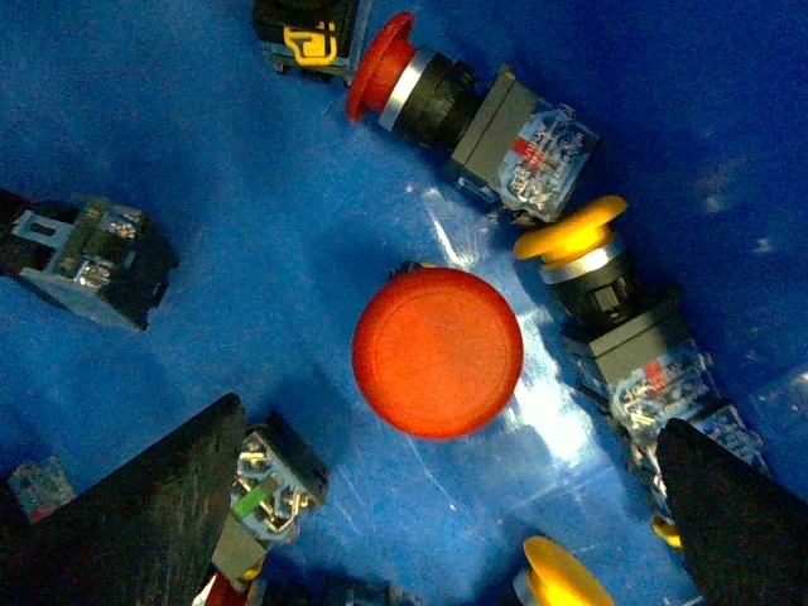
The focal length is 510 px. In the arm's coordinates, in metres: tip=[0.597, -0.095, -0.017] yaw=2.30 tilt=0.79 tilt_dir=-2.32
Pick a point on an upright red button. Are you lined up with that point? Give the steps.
Upright red button: pixel (437, 350)
Where the gripper would land if it went straight down: (447, 417)
Offset right in the picture ≈ -0.002 m
Offset up in the picture ≈ 0.014 m
Picture right, in the arm's axes = (cos(yaw), sin(yaw)) = (cos(2.30), sin(2.30)) = (-0.666, 0.746)
Picture up, in the arm's axes = (-sin(yaw), cos(yaw)) = (-0.746, -0.666)
Move = offset right · picture right + offset up · picture up = -0.002 · (-0.666, 0.746) + 0.014 · (-0.746, -0.666) = (-0.009, -0.011) m
Goal = tip + move = (0.597, -0.095) + (-0.009, -0.011) = (0.588, -0.106) m
Distance to move = √((-0.009)² + (-0.011)²) = 0.014 m
Lined up (within 0.02 m)? 0.014 < 0.02, so yes
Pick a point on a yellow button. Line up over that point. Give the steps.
Yellow button: pixel (576, 237)
Where the gripper would land if it went straight down: (447, 417)
Offset right in the picture ≈ 0.039 m
Offset up in the picture ≈ 0.054 m
Picture right, in the arm's axes = (cos(yaw), sin(yaw)) = (cos(2.30), sin(2.30)) = (-0.666, 0.746)
Picture up, in the arm's axes = (-sin(yaw), cos(yaw)) = (-0.746, -0.666)
Move = offset right · picture right + offset up · picture up = 0.039 · (-0.666, 0.746) + 0.054 · (-0.746, -0.666) = (-0.066, -0.007) m
Goal = tip + move = (0.597, -0.095) + (-0.066, -0.007) = (0.531, -0.102) m
Distance to move = √((-0.066)² + (-0.007)²) = 0.066 m
Lined up before moving (within 0.02 m)? 0.066 ≥ 0.02, so no
